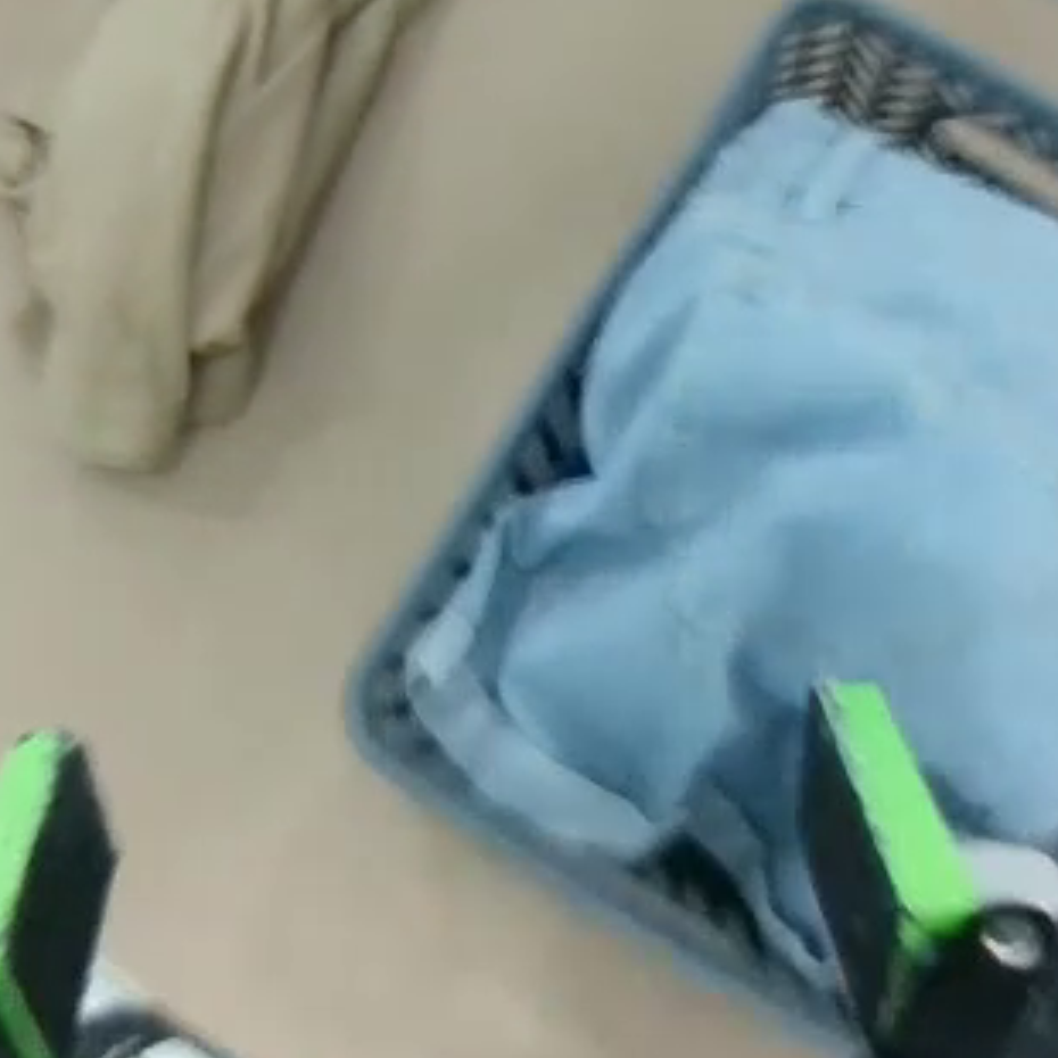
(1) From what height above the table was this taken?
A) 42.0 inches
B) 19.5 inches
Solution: B
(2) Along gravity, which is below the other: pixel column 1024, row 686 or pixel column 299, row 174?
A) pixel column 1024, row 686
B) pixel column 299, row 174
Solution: B
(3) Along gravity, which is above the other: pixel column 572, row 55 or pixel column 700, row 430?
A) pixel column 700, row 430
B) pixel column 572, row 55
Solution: A
